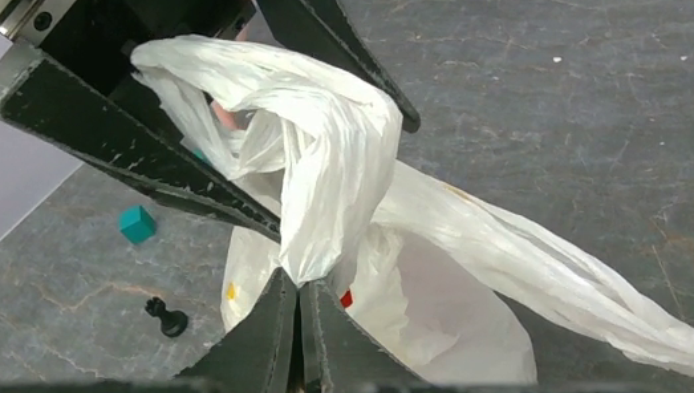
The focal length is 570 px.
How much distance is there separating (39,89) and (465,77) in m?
0.47

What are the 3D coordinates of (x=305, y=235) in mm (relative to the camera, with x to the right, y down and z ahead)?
(-10, 9, 136)

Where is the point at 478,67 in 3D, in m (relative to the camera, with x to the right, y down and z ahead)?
(0.126, -0.125, 0.570)

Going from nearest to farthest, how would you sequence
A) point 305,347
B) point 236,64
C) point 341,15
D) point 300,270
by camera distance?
point 305,347
point 300,270
point 236,64
point 341,15

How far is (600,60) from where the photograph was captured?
0.52m

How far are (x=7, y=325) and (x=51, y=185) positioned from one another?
243 mm

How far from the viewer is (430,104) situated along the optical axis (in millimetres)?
558

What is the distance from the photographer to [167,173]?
181 mm

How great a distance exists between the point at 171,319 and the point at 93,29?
0.34 m

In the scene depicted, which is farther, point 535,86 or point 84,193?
point 84,193

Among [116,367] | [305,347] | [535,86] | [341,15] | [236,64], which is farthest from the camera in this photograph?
[535,86]

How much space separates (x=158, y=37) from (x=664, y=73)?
0.44 meters

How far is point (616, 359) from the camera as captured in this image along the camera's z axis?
350 millimetres

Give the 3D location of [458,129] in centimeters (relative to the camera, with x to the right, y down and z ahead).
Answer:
(9.9, -6.0, 52.3)

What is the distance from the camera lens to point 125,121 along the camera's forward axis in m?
0.17

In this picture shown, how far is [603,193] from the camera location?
0.43m

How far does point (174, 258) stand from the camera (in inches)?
21.29

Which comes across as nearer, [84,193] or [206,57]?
[206,57]

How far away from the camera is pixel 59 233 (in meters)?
0.63

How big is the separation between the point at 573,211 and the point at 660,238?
5.8 centimetres

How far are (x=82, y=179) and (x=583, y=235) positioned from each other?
56.6 centimetres

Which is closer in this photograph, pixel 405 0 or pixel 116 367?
pixel 116 367

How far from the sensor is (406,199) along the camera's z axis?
0.586 ft
